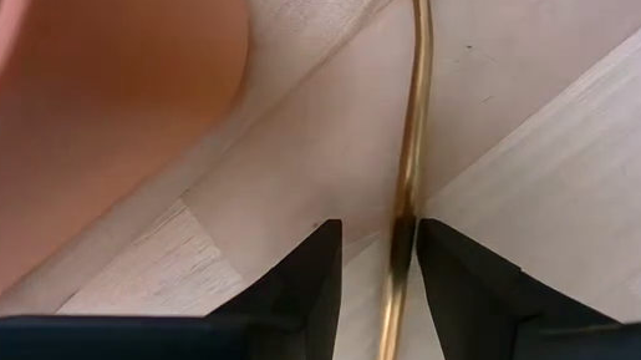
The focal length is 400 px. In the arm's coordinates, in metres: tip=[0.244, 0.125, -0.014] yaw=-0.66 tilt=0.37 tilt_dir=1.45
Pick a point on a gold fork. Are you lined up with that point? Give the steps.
Gold fork: at (411, 123)
Where the gripper would land: (380, 235)
Gap right in the image ≈ 0.008 m
Gap up in the image ≈ 0.029 m
Image right, in the arm's axes = (cos(yaw), sin(yaw)) = (cos(-0.66), sin(-0.66)) = (0.790, -0.613)
Image up, in the arm's axes = (-sin(yaw), cos(yaw)) = (0.613, 0.790)
Move = gap right × image right + gap up × image up = 0.008 × (0.790, -0.613) + 0.029 × (0.613, 0.790) = (0.024, 0.018) m
Goal = tip + move = (0.244, 0.125) + (0.024, 0.018) = (0.268, 0.143) m
Distance to move = √(0.024² + 0.018²) = 0.030 m
Lined up (within 0.02 m)? 0.030 ≥ 0.02, so no
